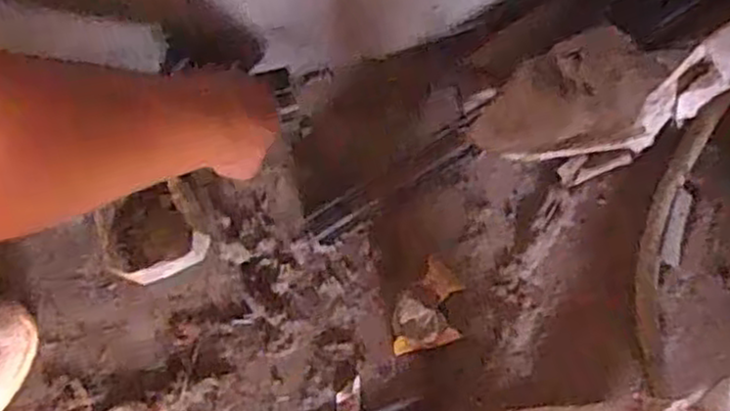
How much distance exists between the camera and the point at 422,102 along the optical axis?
72.4cm

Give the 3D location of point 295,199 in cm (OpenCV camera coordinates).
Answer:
(-6.4, -0.6, 68.0)

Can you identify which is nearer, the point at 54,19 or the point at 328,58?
the point at 54,19

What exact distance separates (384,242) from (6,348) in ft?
1.09

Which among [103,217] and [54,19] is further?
[103,217]

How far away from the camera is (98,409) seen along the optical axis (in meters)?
0.64

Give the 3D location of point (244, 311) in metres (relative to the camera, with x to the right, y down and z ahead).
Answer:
(-0.106, 0.093, 0.654)

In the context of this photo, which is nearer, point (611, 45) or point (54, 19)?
point (54, 19)

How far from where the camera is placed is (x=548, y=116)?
2.088ft

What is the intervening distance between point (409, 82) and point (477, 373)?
281 millimetres

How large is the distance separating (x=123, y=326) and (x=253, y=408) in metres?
0.14

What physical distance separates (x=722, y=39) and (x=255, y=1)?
1.112 ft

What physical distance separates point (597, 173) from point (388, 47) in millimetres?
223

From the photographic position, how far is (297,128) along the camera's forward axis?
68.8 cm

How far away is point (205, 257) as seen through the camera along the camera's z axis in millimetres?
662

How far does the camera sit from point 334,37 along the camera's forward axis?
671mm

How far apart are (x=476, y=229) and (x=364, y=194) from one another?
104mm

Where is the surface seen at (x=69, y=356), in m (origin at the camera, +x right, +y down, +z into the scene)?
(-0.258, 0.132, 0.652)

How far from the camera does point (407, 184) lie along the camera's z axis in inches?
25.92

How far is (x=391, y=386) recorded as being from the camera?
0.64m

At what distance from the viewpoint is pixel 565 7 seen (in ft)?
2.24
